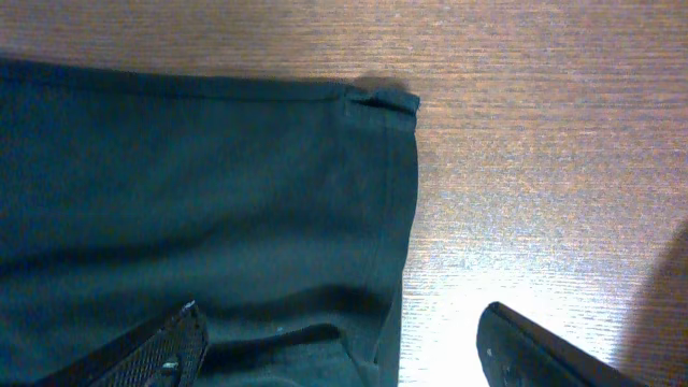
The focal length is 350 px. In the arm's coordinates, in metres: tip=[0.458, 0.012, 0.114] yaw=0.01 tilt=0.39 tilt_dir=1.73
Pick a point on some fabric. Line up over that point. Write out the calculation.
Fabric: at (213, 191)
Spot straight below the gripper: (353, 240)
Error right in the picture ≈ -0.089 m
Error up in the picture ≈ 0.029 m
Picture right, in the arm's axes = (cos(yaw), sin(yaw)) = (cos(0.01), sin(0.01)) = (1.000, 0.010)
Picture up, in the arm's axes = (-sin(yaw), cos(yaw)) = (-0.010, 1.000)
Move = error right × picture right + error up × picture up = -0.089 × (1.000, 0.010) + 0.029 × (-0.010, 1.000) = (-0.089, 0.028) m
Target = tip + move = (0.458, 0.012) + (-0.089, 0.028) = (0.369, 0.040) m
Distance to move = √((-0.089)² + 0.028²) = 0.093 m
Lined up before the move (within 0.02 m)? 0.093 ≥ 0.02, so no
